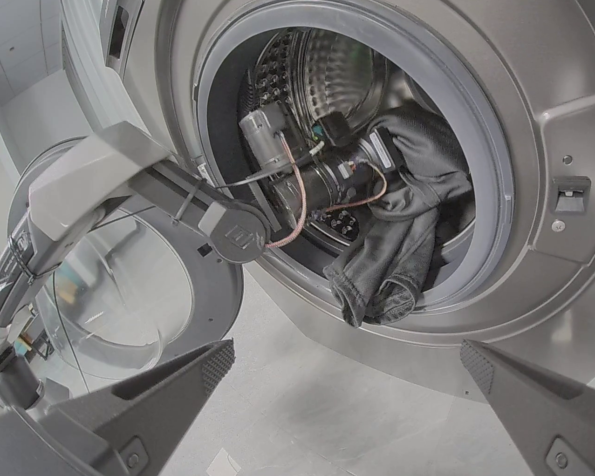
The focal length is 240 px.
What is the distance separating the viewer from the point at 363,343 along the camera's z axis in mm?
418

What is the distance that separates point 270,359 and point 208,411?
0.846 ft

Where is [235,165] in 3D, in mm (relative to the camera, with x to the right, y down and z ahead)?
(-83, -93, 307)

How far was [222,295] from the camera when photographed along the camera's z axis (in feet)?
1.31

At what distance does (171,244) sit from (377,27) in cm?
35.8

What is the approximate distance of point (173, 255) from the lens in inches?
14.13

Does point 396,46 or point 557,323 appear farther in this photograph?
point 557,323

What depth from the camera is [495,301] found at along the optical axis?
16.2cm

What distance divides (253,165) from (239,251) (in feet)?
0.50

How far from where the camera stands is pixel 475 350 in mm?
75

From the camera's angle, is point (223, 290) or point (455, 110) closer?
point (455, 110)

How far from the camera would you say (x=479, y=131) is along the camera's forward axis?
0.307 ft

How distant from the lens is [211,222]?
0.23 meters

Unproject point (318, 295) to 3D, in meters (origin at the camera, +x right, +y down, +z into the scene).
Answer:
(0.031, 0.093, 0.384)

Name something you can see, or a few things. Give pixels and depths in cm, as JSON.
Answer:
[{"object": "hanging garment", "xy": [393, 255], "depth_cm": 25.4}]

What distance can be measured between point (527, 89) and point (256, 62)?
0.24 metres

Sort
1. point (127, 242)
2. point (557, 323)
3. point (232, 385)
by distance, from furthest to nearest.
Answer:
point (232, 385), point (127, 242), point (557, 323)

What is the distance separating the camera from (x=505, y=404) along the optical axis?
0.06m
